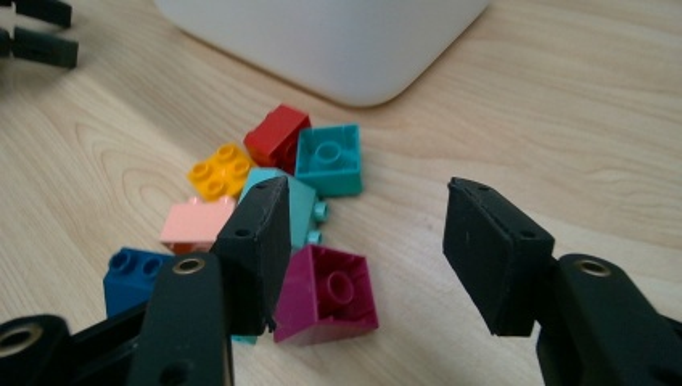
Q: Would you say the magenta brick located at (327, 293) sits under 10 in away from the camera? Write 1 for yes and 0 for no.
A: 1
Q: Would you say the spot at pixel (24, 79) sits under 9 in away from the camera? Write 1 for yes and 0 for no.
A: 0
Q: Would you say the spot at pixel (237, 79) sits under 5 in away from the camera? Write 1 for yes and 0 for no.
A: 0
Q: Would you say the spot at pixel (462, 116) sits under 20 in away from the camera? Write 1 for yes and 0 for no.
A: 1
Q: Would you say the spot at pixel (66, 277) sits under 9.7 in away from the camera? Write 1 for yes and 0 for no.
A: 1
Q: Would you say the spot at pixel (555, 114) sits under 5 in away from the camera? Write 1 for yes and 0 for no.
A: 0
